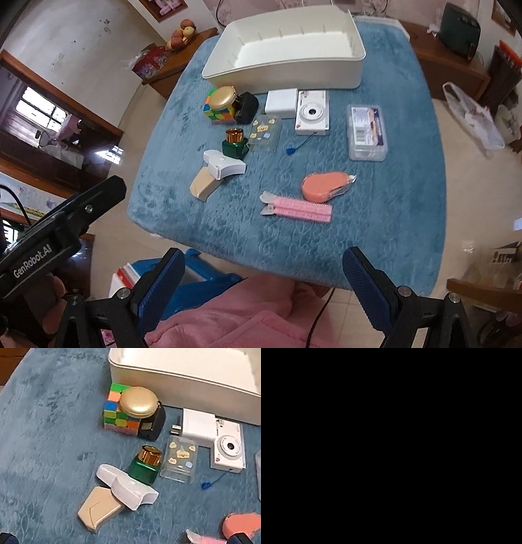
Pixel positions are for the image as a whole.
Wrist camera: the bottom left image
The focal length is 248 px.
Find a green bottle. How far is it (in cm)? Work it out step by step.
Pixel: (146, 465)
Opposite edges: (134, 457), (159, 470)
Size in the image = sqrt((159 - 134)**2 + (470 - 457)**2) = 28 px
Actual size ~ 3.8 cm
Distance from the camera = focal length * actual size / size in the image = 248 * 3.8 / 28 = 33.7 cm
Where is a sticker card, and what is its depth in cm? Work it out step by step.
Pixel: (178, 459)
Opposite edges: (174, 480), (184, 440)
Size in the image = sqrt((184 - 174)**2 + (480 - 440)**2) = 41 px
Actual size ~ 6.1 cm
Distance from the camera = focal length * actual size / size in the image = 248 * 6.1 / 41 = 36.9 cm
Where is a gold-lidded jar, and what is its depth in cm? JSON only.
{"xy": [140, 403], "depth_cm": 33.5}
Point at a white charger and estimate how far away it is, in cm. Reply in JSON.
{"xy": [200, 429], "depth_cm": 36.8}
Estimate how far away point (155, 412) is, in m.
0.371
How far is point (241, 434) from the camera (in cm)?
38.0
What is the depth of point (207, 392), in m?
0.360
